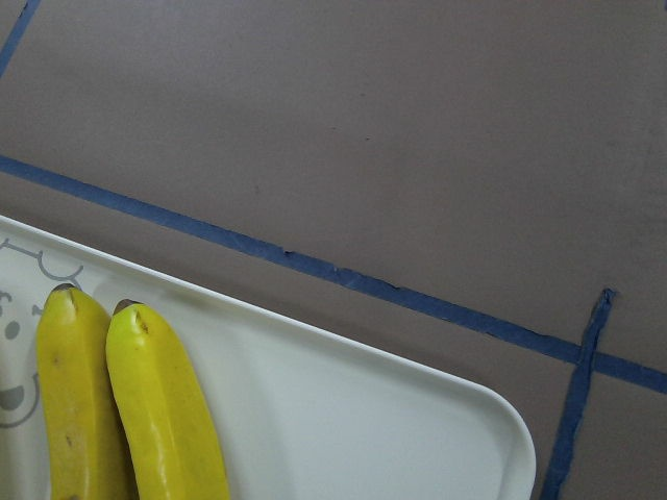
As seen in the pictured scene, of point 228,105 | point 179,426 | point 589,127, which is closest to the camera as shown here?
point 179,426

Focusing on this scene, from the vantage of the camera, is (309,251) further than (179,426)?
Yes

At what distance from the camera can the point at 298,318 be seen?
0.263m

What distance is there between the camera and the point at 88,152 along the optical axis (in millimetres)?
303

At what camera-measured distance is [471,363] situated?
24.7cm

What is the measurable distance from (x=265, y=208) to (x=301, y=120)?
0.192 feet

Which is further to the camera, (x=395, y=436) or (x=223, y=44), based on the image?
(x=223, y=44)

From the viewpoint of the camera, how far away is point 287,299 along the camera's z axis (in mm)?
266

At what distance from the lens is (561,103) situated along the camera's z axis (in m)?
0.272

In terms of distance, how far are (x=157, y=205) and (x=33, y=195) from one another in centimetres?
8.3

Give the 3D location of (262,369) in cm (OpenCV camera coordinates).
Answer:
(-3.8, 6.2, 25.8)

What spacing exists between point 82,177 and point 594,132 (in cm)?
30.1

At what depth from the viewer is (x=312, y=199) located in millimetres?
278

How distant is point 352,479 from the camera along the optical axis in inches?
9.45

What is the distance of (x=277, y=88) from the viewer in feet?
0.973

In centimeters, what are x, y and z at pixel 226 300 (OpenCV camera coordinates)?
(-5.7, 2.5, 25.9)

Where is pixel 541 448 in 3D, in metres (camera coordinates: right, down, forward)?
(0.100, 0.095, 0.234)

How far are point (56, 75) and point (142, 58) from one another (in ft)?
0.197

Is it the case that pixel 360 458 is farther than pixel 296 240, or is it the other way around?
pixel 296 240

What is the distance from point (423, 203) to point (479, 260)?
44 millimetres

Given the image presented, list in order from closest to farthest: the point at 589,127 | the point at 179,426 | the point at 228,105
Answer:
the point at 179,426, the point at 589,127, the point at 228,105

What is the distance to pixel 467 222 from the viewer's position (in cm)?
26.3

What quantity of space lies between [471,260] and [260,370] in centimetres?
12.7
